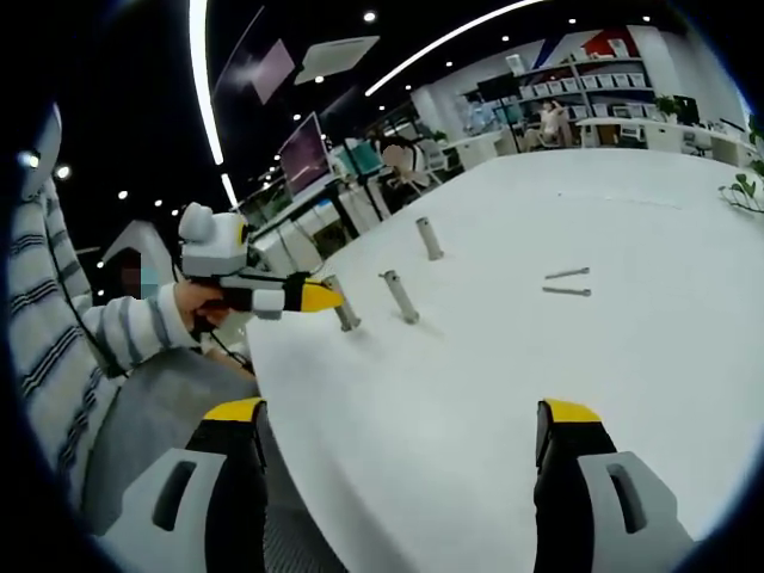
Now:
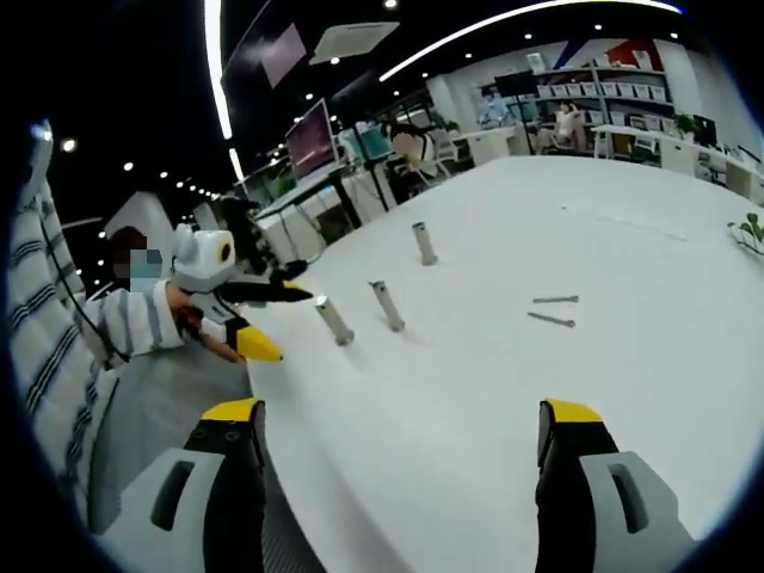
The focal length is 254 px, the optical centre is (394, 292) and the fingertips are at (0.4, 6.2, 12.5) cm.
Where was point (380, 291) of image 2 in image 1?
[392, 281]
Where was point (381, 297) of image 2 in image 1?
[393, 288]
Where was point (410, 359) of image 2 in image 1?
[422, 350]
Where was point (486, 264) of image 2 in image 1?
[492, 251]
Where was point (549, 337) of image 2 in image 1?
[563, 312]
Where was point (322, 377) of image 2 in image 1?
[336, 374]
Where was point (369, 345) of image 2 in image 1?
[382, 338]
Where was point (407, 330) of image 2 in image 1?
[421, 321]
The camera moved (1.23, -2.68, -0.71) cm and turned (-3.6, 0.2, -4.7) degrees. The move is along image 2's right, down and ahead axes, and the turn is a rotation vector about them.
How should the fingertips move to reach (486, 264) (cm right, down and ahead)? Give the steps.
Same point in image 1: (492, 251)
Lens distortion: small
Without the rotation = (492, 251) rotated by (3.6, -0.2, 4.7) degrees = (496, 243)
Parallax in y = 243 − 264 = -21 px
Pixels from centre = 243 − 292 = -49 px
Depth = (focal length × move down − pixels from centre × move ahead) ÷ parallax = (254 × (-2.68) − (-49) × (-0.71)) ÷ (-21) = (-680.72 − 34.79) ÷ (-21) = -715.51 ÷ (-21) = 34.1 cm
Right of the camera ≈ 13.0 cm
Down from the camera ≈ -3.9 cm
From the fingertips = (right, down, depth) − fingertips = (13.0, -3.9, 34.1) − (0.4, 6.2, 12.5) = (12.6, -10.1, 21.6) cm
Between the fingers? no
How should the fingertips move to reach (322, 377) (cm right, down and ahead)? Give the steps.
Same point in image 1: (336, 374)
Lens distortion: too large to triangulate
Depth ≈ 26.5 cm
Right of the camera ≈ -8.0 cm
Down from the camera ≈ 9.6 cm
From the fingertips = (right, down, depth) − fingertips = (-8.0, 9.6, 26.5) − (0.4, 6.2, 12.5) = (-8.4, 3.4, 14.0) cm
Between the fingers? no
